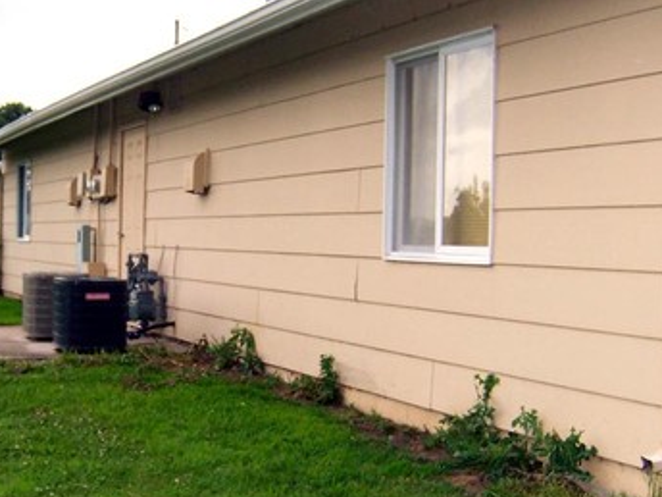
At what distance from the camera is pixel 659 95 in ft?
14.0

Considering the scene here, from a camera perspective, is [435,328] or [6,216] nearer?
[435,328]

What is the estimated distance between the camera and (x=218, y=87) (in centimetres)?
841

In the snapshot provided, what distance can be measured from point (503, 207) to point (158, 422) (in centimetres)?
235

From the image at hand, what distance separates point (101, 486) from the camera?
471 centimetres

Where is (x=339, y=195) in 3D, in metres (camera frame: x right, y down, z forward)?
(0.05, -0.34, 6.54)

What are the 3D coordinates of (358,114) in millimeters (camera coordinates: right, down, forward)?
(168, -833, 6342)

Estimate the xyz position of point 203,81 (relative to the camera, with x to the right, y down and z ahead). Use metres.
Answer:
(-1.11, -1.45, 8.72)

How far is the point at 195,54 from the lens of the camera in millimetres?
7679

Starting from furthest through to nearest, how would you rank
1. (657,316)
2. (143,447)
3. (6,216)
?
1. (6,216)
2. (143,447)
3. (657,316)

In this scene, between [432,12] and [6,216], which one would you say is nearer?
[432,12]

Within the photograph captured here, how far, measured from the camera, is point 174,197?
368 inches

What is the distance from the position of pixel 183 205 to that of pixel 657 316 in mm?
5598

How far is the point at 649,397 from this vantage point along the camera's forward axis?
169 inches

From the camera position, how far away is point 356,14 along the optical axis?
6394 millimetres

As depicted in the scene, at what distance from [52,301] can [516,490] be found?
18.3 ft

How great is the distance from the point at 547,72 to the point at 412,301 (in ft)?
5.09

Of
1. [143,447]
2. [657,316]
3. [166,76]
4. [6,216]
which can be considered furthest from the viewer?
[6,216]

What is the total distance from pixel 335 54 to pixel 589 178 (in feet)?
8.13

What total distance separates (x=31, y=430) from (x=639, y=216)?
11.5 feet

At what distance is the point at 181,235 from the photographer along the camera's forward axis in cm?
920

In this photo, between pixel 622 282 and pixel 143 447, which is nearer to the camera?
pixel 622 282

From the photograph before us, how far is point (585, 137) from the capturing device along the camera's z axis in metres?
4.63
